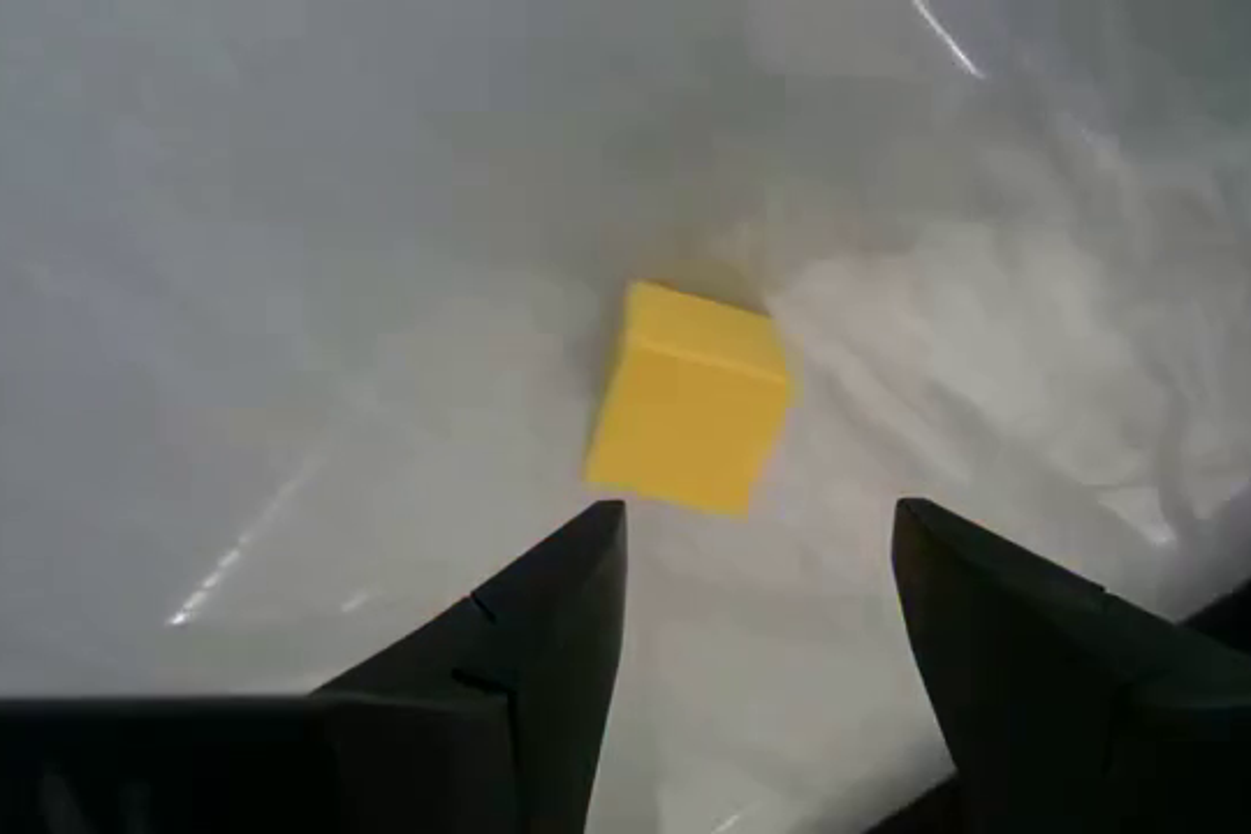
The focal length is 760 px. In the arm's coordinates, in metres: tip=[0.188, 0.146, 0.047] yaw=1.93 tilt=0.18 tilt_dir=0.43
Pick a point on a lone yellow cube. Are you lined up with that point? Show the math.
Lone yellow cube: at (691, 397)
Spot straight below the gripper: (768, 465)
Gap right in the picture ≈ -0.013 m
Gap up in the picture ≈ 0.012 m
Picture right, in the arm's axes = (cos(yaw), sin(yaw)) = (cos(1.93), sin(1.93)) = (-0.352, 0.936)
Picture up, in the arm's axes = (-sin(yaw), cos(yaw)) = (-0.936, -0.352)
Move = gap right × picture right + gap up × picture up = -0.013 × (-0.352, 0.936) + 0.012 × (-0.936, -0.352) = (-0.007, -0.016) m
Target = tip + move = (0.188, 0.146) + (-0.007, -0.016) = (0.181, 0.130) m
Length of the move = √((-0.007)² + (-0.016)²) = 0.017 m
Lined up (within 0.02 m)? 0.017 < 0.02, so yes
